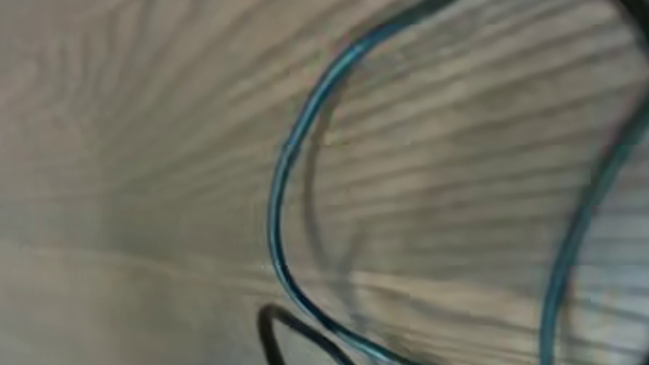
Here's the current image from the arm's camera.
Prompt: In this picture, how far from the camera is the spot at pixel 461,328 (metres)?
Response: About 0.202 metres

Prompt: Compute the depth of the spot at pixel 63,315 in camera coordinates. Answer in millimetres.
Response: About 490 millimetres

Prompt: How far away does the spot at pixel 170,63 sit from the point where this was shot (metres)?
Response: About 0.261 metres

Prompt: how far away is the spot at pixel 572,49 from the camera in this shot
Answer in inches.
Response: About 5.8 inches

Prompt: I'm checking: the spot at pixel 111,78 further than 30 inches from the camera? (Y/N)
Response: N

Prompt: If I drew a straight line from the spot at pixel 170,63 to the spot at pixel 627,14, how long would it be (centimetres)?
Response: About 18.1 centimetres

